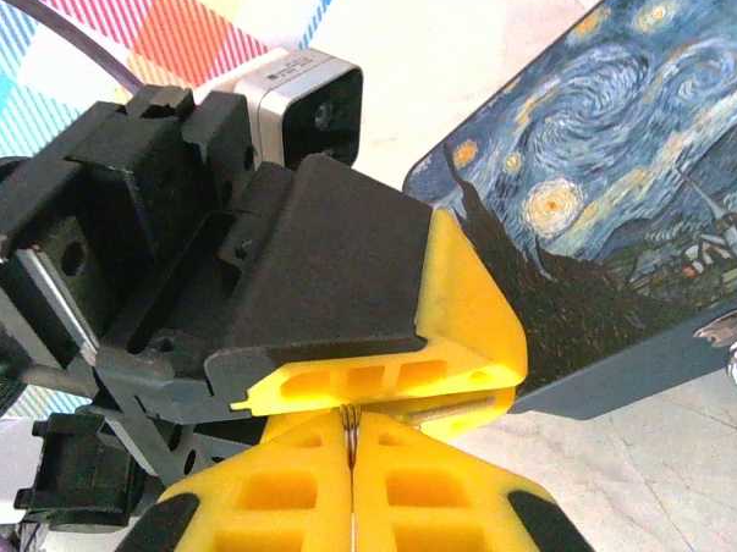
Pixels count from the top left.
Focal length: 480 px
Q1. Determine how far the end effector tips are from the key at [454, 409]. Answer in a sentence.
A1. The gap from the gripper tips to the key at [454, 409] is around 3.0 centimetres.

